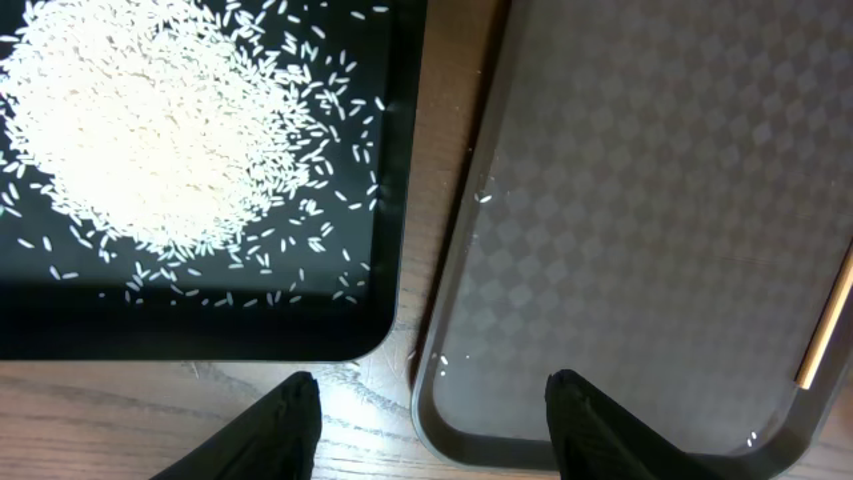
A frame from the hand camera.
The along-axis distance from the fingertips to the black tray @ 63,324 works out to 0.09 m.
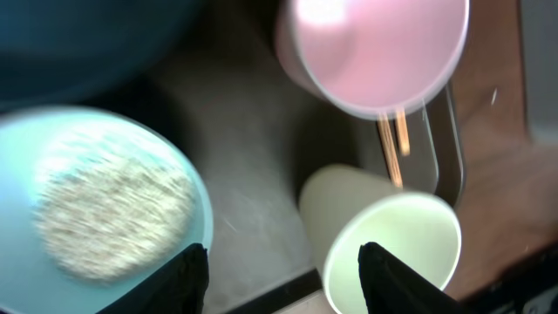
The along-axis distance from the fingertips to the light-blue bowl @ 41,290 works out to 0.04 m.
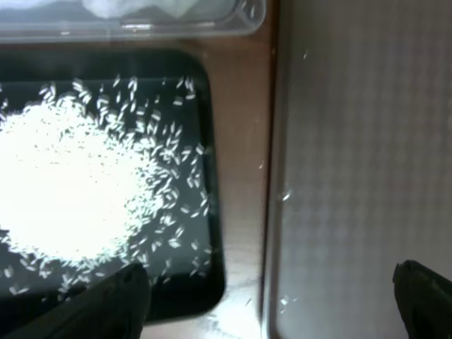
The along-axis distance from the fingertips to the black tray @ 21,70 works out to 0.15 m.
